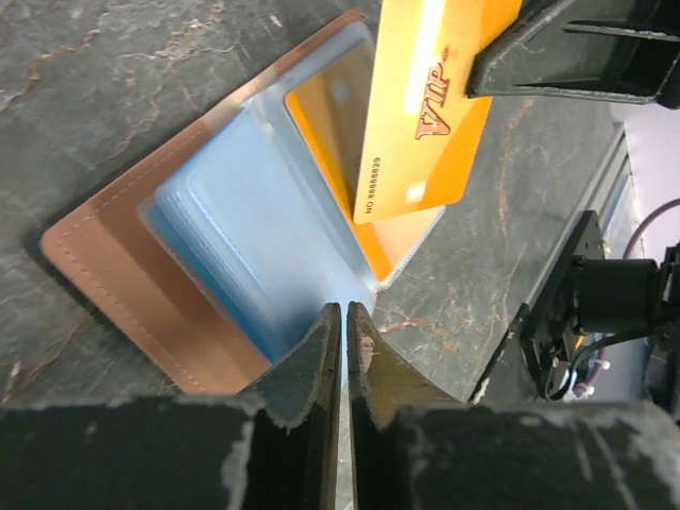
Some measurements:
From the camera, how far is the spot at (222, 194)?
5.1 inches

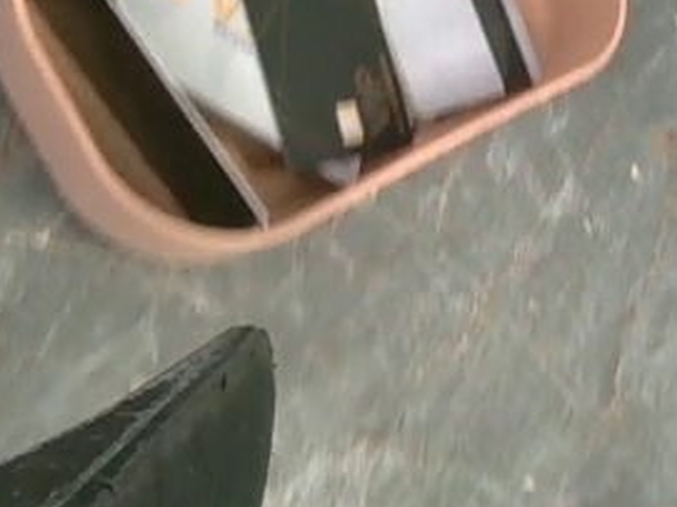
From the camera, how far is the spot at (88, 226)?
11.8 inches

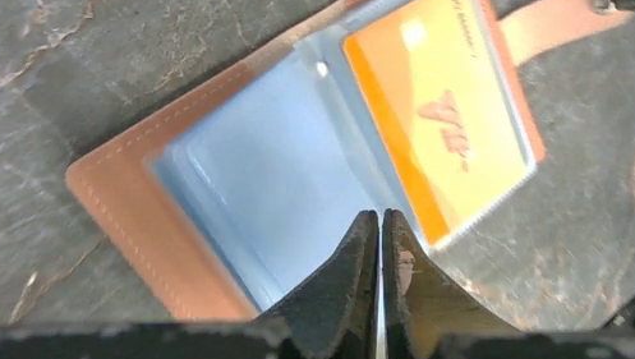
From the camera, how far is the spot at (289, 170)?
6.6 inches

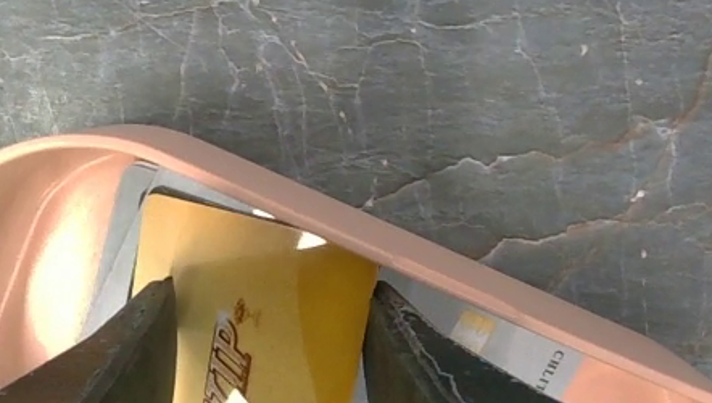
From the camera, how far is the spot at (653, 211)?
6.8 inches

